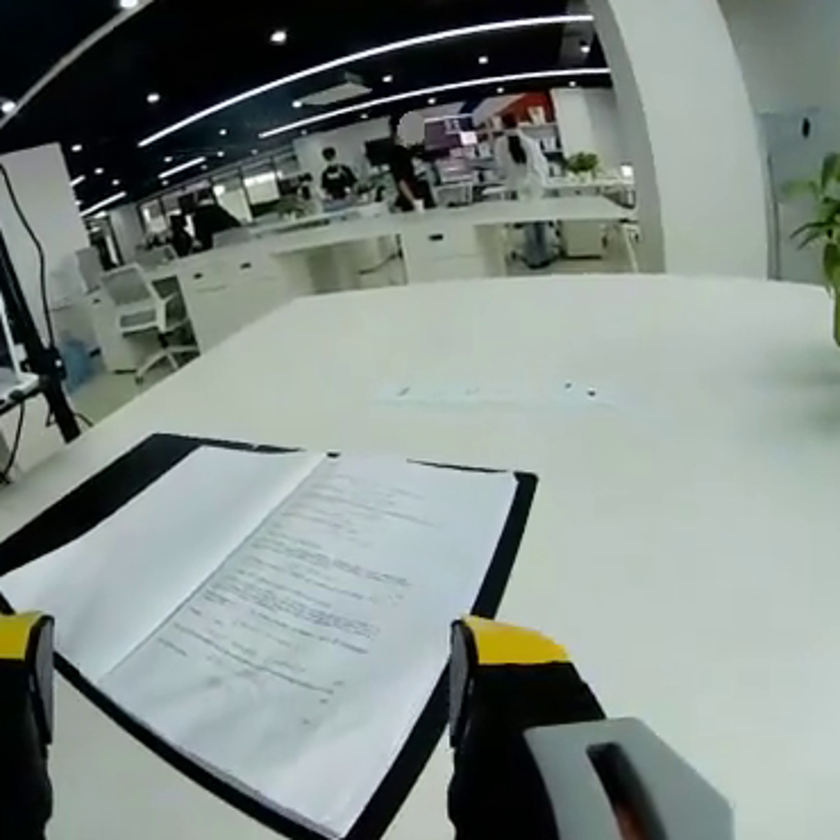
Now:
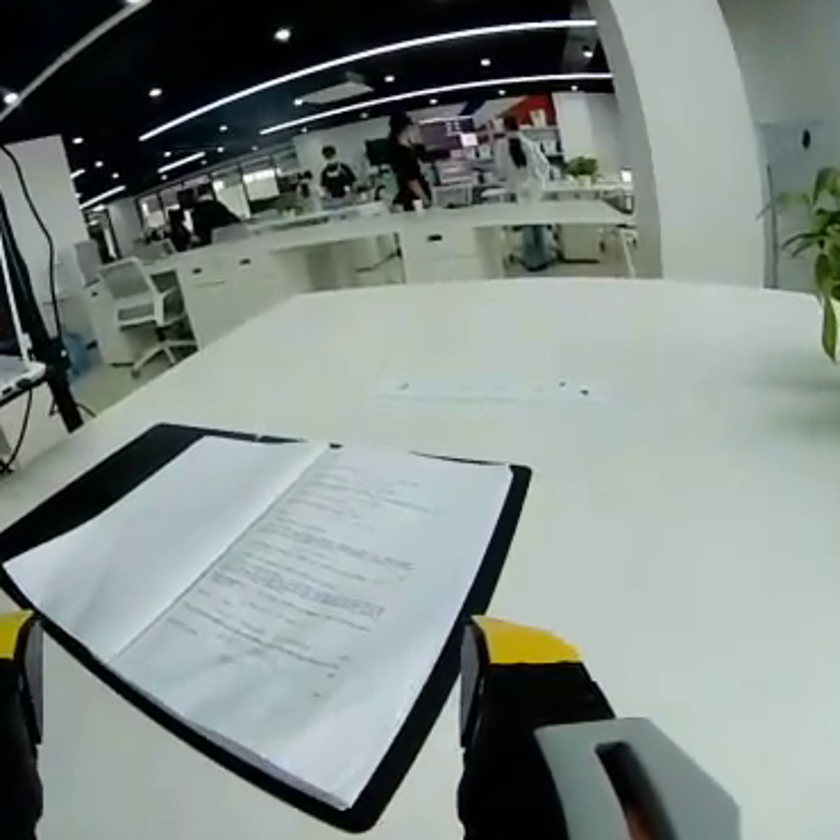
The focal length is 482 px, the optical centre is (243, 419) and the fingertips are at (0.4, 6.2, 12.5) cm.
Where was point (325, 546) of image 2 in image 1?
[320, 561]
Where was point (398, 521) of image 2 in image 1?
[397, 534]
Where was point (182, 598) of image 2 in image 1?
[173, 617]
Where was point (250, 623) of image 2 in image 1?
[241, 643]
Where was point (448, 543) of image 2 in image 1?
[448, 557]
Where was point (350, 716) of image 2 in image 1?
[344, 744]
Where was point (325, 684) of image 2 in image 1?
[317, 710]
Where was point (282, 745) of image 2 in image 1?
[274, 774]
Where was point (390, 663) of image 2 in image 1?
[388, 687]
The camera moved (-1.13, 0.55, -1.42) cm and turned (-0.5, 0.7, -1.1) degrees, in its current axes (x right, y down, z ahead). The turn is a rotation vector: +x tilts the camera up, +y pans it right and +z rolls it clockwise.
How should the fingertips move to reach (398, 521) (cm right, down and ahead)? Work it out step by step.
Match in image 1: (397, 534)
Lens distortion: too large to triangulate
Depth ~ 35.0 cm
Right of the camera ~ 11.9 cm
Down from the camera ~ 7.8 cm
Offset = (right, down, depth) - fingertips = (11.9, 7.8, 35.0) - (0.4, 6.2, 12.5) = (11.5, 1.6, 22.5) cm
Between the fingers? no
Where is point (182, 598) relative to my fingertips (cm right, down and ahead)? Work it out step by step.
Match in image 1: (173, 617)
Lens distortion: too large to triangulate
Depth ~ 33.4 cm
Right of the camera ~ -4.4 cm
Down from the camera ~ 13.1 cm
Offset = (right, down, depth) - fingertips = (-4.4, 13.1, 33.4) - (0.4, 6.2, 12.5) = (-4.8, 6.9, 20.9) cm
Between the fingers? no
